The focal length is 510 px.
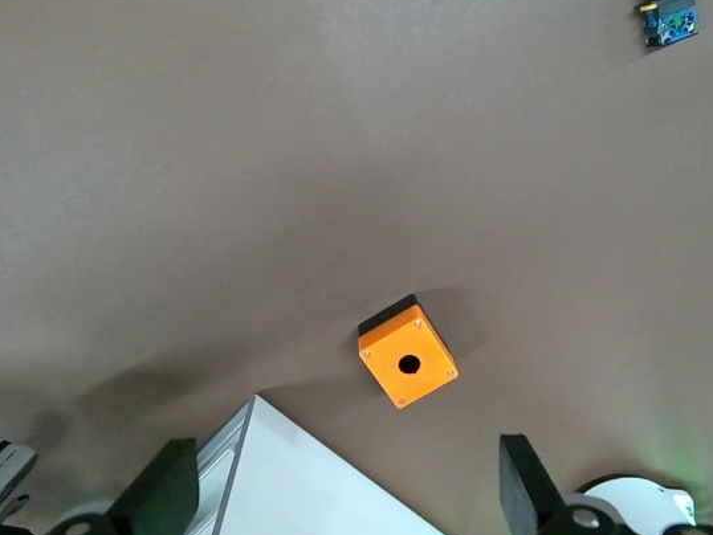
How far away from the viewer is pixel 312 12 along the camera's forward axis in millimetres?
456

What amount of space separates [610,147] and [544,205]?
0.280 feet

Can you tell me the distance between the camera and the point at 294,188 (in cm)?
50.9

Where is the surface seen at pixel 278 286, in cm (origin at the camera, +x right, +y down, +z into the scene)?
(-8.1, 2.0, 54.2)

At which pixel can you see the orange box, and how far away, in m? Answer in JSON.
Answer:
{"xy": [408, 364], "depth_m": 0.515}

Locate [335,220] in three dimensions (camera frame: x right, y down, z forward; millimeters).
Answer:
(-20, -48, 519)

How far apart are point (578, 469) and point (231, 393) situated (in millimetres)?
432

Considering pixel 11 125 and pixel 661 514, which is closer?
pixel 11 125

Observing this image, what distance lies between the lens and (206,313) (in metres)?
0.55

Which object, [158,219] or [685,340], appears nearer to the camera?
[158,219]

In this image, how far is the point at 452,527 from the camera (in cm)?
65.3

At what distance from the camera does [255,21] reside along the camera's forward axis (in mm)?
459

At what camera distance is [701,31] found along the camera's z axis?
0.46 m

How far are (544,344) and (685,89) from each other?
0.30 metres

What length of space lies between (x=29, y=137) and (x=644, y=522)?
2.509 ft

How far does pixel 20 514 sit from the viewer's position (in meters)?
0.64

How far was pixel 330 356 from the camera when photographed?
22.43 inches
